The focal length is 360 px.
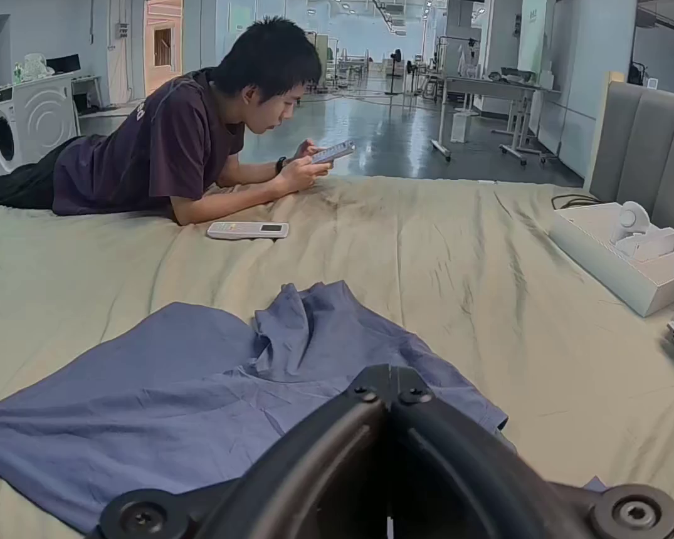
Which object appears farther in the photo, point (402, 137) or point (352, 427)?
point (402, 137)

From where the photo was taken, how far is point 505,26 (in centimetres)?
416.3

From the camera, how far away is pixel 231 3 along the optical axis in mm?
5538

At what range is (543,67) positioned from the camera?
110.81 inches

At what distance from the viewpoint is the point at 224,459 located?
29.7 centimetres

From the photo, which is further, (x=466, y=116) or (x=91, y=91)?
(x=91, y=91)

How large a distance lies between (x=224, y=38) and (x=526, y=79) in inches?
228.19

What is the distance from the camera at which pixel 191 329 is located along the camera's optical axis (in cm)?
43.0

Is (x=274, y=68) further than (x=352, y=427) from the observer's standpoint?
Yes

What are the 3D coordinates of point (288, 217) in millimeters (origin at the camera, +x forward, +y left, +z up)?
(734, 101, 107)

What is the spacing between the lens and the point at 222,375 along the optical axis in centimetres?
38.1

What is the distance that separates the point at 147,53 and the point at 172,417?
8070 millimetres

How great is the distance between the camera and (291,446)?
2.85 inches

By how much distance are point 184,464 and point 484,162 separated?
3142mm

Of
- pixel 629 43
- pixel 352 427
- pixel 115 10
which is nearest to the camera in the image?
pixel 352 427

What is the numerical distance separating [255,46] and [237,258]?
431mm

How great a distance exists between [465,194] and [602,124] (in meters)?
0.486

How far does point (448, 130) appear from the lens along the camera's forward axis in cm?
364.7

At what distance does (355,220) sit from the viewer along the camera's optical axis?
2.372ft

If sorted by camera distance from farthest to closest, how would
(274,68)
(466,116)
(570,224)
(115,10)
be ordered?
(115,10), (466,116), (274,68), (570,224)

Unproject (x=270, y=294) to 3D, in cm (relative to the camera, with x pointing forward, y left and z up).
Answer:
(51.2, 9.6, -3.7)

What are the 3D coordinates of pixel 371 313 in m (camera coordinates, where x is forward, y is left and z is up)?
(0.471, -0.045, -0.059)

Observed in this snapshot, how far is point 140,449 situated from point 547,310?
1.750 feet
